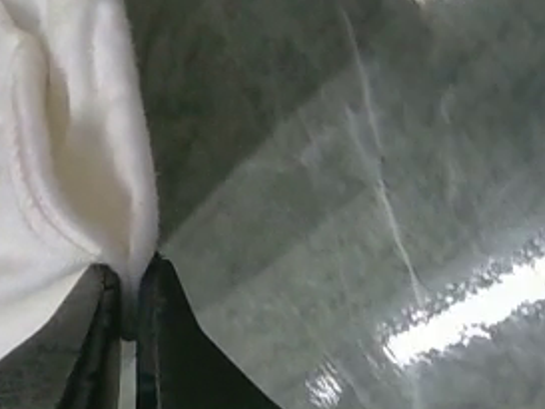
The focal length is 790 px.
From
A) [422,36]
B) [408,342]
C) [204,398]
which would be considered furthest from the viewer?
[408,342]

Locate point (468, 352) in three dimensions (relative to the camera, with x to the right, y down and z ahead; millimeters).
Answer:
(44, 34, 189)

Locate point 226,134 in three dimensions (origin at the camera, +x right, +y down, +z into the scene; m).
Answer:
(-0.012, -0.018, 0.202)

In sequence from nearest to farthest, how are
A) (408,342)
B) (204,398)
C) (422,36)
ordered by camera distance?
(204,398) < (422,36) < (408,342)

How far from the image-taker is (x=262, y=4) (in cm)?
18.2

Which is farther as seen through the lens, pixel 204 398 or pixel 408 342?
pixel 408 342

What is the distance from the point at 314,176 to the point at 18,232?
3.85 inches

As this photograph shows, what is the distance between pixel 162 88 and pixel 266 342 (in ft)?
0.251

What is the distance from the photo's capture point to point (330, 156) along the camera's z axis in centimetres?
18.8

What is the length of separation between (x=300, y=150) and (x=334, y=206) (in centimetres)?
1.6

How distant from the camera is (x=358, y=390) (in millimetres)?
212

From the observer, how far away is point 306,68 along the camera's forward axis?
183 mm

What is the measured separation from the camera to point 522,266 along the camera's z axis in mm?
174

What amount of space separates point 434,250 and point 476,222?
0.013m

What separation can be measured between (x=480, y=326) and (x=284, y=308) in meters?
0.053

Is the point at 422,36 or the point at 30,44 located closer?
the point at 422,36

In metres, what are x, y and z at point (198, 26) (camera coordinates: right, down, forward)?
(-0.019, -0.044, 0.194)

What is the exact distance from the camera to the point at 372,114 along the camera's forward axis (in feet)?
0.586

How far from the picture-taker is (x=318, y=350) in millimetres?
214

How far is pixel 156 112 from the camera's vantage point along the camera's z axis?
0.212 meters

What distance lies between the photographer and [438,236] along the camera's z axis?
0.596 feet

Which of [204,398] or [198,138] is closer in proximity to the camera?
[204,398]
